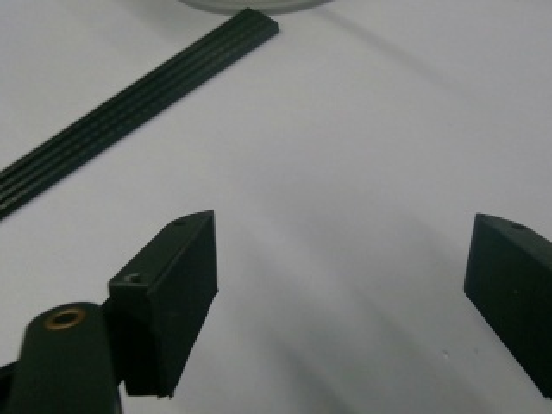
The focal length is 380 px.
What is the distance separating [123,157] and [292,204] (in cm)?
8.3

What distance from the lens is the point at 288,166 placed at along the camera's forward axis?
164mm

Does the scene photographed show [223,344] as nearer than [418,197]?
Yes

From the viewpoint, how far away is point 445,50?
0.191 metres

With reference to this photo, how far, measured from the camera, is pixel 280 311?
0.132 metres

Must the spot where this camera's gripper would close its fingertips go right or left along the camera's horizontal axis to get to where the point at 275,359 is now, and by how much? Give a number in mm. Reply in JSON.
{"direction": "left", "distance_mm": 18}

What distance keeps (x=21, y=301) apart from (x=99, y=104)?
101mm

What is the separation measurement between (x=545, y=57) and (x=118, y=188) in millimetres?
219

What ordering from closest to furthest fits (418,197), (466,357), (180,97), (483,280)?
(483,280) < (466,357) < (418,197) < (180,97)

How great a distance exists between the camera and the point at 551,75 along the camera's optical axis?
175 mm

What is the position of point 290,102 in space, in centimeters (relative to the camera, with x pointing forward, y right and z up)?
(18.3, 0.8, 5.1)

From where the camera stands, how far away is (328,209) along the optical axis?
151mm

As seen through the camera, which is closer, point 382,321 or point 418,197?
point 382,321

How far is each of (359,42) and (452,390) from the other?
0.172 m

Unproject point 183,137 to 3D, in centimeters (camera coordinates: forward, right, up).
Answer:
(17.9, -4.3, 3.3)

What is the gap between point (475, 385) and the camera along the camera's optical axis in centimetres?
11.3

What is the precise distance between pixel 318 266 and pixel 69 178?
118 millimetres

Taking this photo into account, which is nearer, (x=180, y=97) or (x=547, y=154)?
(x=547, y=154)

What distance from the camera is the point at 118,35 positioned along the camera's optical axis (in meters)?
0.225

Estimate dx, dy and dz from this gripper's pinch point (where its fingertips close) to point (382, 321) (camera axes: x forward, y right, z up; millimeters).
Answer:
(15, 19, -31)

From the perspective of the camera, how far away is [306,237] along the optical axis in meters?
0.146

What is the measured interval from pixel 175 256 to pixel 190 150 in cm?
10.5

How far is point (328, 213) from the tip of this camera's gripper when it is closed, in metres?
0.040

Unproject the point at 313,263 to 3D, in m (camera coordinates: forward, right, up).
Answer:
(0.140, 0.014, -0.021)

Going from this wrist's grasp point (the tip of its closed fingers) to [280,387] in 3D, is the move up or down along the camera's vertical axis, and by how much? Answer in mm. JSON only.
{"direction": "down", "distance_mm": 49}

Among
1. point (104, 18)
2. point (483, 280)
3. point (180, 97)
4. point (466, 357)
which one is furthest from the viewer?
point (104, 18)

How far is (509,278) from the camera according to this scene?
3.06 inches
